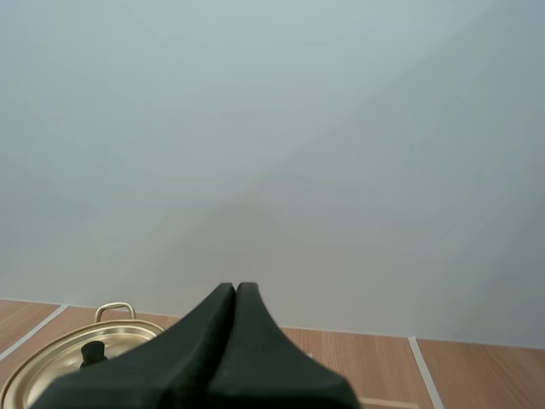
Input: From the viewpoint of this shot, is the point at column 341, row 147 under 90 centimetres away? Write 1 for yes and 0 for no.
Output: 1
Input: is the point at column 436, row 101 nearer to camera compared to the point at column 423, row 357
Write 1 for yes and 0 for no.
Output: 1
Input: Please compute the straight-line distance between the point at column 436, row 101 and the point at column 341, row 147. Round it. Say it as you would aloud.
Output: thirteen centimetres
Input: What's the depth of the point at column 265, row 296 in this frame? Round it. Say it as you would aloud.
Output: fifty-three centimetres
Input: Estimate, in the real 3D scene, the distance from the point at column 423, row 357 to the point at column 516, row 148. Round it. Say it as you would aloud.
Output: thirty-one centimetres
